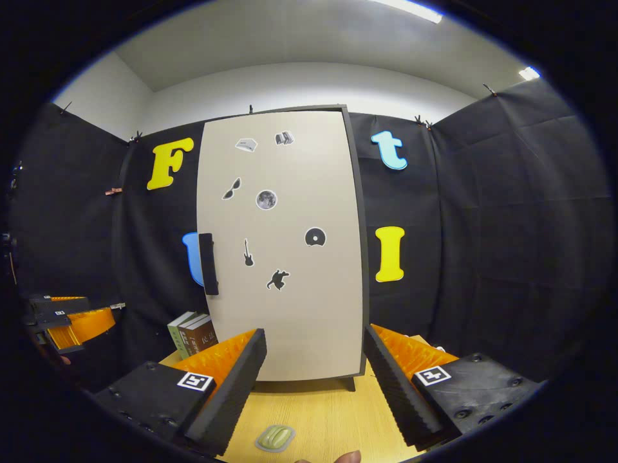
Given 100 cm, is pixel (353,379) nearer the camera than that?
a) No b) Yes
b) Yes
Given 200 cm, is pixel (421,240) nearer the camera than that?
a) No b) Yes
b) Yes
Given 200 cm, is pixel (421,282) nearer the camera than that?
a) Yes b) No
a) Yes
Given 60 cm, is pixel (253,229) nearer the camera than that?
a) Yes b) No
a) Yes
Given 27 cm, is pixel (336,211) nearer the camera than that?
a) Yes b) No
b) No
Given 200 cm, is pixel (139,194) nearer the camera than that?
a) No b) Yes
b) Yes
